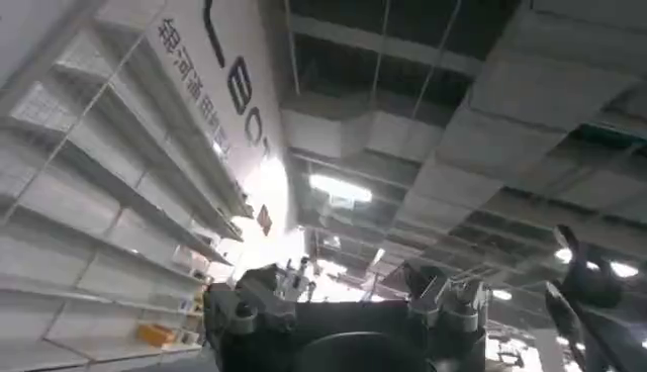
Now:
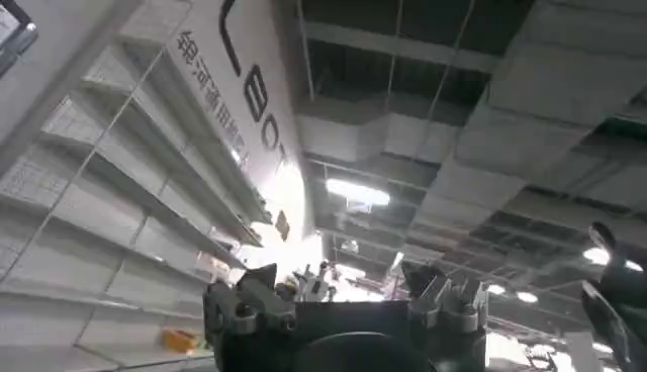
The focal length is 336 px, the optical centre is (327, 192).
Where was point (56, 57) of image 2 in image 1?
[25, 38]
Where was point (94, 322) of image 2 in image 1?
[64, 316]
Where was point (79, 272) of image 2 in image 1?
[48, 264]
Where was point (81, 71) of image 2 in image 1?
[53, 55]
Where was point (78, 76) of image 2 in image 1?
[50, 60]
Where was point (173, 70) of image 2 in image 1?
[153, 58]
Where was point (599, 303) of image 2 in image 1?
[561, 303]
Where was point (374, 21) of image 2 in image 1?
[361, 18]
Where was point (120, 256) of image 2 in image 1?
[93, 248]
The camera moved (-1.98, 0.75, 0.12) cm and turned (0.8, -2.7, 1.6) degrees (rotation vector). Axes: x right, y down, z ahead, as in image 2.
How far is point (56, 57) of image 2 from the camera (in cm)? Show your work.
In image 1: (25, 38)
Lens distortion: small
Corrected for the turn = (25, 38) rotated by (-0.8, 2.7, -1.6) degrees = (50, 57)
Shift in x = 50 - 56 = -6 px, too small to triangulate
Depth by eye ~ 144.9 cm
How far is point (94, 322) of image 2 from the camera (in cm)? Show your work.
In image 1: (64, 316)
Lens distortion: small
Corrected for the turn = (64, 316) rotated by (-0.8, 2.7, -1.6) degrees = (91, 324)
Shift in x = 91 - 94 = -3 px, too small to triangulate
Depth by eye ~ 213.8 cm
